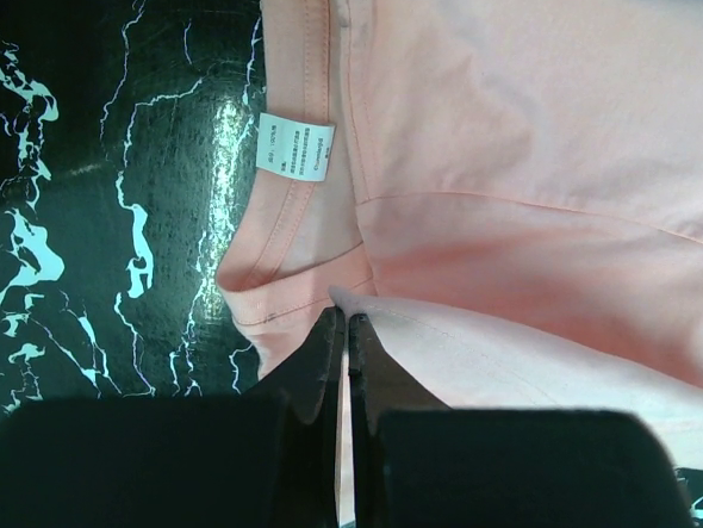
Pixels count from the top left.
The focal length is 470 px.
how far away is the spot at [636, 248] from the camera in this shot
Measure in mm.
227 millimeters, roughly.
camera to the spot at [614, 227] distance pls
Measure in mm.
It's about 223 millimeters away.
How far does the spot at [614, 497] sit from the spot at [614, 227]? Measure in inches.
It's about 8.8 inches.
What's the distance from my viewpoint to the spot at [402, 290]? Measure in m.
The camera is 0.234 meters from the spot at [402, 290].
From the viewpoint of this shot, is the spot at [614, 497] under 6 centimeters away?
Yes
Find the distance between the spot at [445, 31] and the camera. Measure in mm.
The spot at [445, 31] sits about 189 millimeters away.
